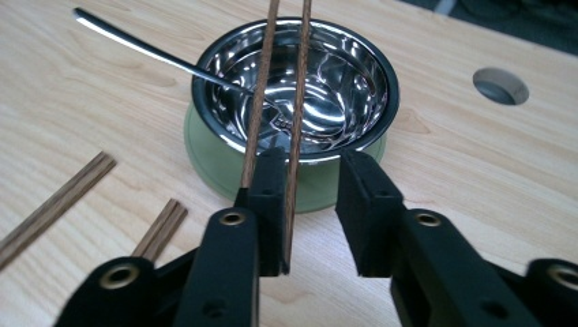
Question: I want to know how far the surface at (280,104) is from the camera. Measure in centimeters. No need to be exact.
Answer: About 24 cm

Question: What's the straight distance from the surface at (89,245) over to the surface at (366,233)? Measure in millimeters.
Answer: About 187 mm

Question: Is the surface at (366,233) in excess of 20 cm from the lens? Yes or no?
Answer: No

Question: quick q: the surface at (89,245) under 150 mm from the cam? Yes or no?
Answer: No

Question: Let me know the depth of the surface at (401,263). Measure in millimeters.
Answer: About 72 mm

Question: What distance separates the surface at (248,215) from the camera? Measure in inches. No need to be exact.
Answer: About 3 in

